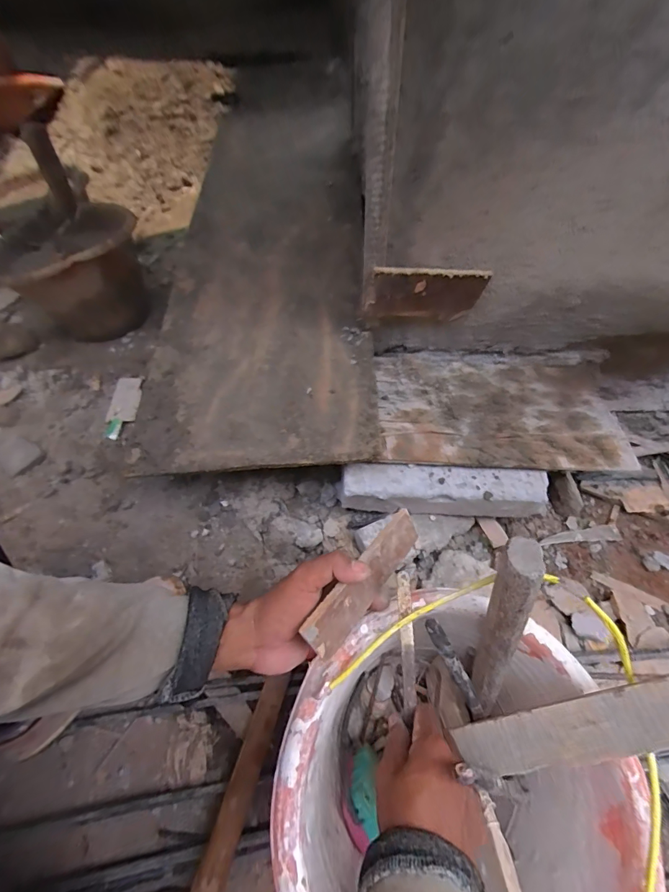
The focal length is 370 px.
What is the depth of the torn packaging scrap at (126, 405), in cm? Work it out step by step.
Endpoints: (133, 377), (113, 440)
Physical span ≈ 12.8 cm
Span in the image = √((133 − 113)² + (440 − 377)²) = 66 px
Distance from the camera = focal length × physical span ÷ span in the image = 370 × 12.8 ÷ 66 = 71.8 cm
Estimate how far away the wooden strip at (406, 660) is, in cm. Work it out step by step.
Endpoints: (403, 570), (411, 730)
Physical span ≈ 14.4 cm
Span in the image = √((411 − 403)² + (730 − 570)²) = 160 px
Distance from the camera = focal length × physical span ÷ span in the image = 370 × 14.4 ÷ 160 = 33.3 cm
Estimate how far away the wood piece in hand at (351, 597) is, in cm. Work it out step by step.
Endpoints: (413, 525), (310, 648)
Physical span ≈ 14.6 cm
Span in the image = √((413 − 310)² + (648 − 525)²) = 160 px
Distance from the camera = focal length × physical span ÷ span in the image = 370 × 14.6 ÷ 160 = 33.8 cm
